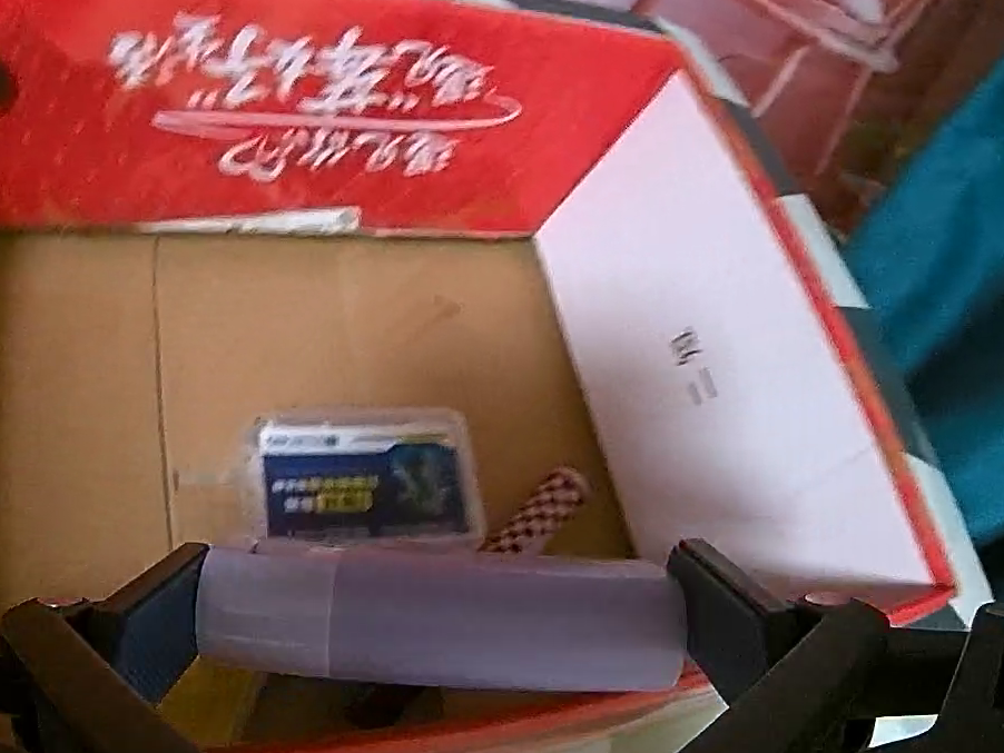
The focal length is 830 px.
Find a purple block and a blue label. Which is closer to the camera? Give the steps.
Purple block: at (440, 634), depth ≈ 12.4 cm
Blue label: at (367, 478), depth ≈ 27.0 cm
Compare the depths: 12.4 < 27.0
Answer: purple block
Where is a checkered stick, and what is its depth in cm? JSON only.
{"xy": [540, 512], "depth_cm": 30.1}
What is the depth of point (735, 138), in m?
0.284
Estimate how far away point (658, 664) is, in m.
0.124
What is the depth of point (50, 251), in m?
0.310
